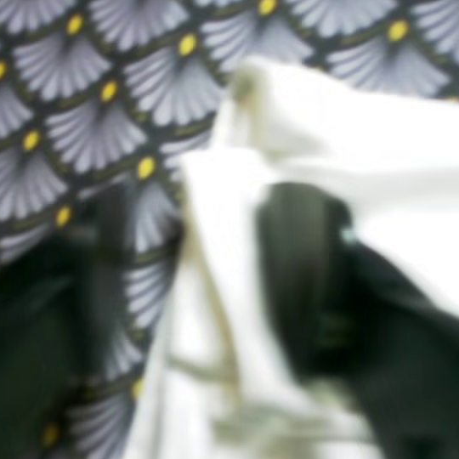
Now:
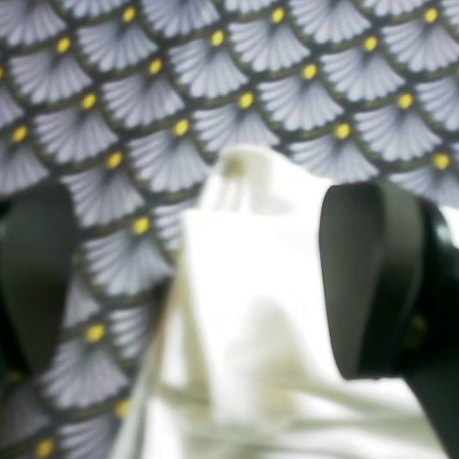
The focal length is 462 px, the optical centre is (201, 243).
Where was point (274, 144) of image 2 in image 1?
[307, 57]
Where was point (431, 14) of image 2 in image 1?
out of view
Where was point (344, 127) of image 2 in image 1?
[402, 28]
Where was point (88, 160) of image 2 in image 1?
[78, 94]
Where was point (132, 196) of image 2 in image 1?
[131, 133]
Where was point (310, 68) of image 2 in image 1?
out of view
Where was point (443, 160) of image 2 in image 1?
out of view
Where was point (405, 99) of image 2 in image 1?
out of view
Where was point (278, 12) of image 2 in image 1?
out of view
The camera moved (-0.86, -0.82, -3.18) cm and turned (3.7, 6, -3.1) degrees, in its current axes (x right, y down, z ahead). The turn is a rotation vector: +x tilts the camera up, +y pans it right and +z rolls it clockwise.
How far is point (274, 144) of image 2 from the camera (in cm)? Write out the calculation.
Match in image 1: (307, 57)
Lens distortion: small
With the camera's turn undone = (307, 57) rotated by (-3.7, -6, 3.1) degrees = (264, 98)
Shift in y = 98 - 144 = -46 px
Pixels from centre = 98 - 243 = -145 px
Depth = (focal length * move down - pixels from centre * move ahead) / shift = (462 * (-0.82) - (-145) * (-3.18)) / (-46) = (-378.84 - 461.1) / (-46) = -839.94 / (-46) = 18.3 cm
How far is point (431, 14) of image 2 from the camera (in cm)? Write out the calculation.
Match in image 1: out of view, so can't triangulate
Depth by eye ≈ 18.9 cm
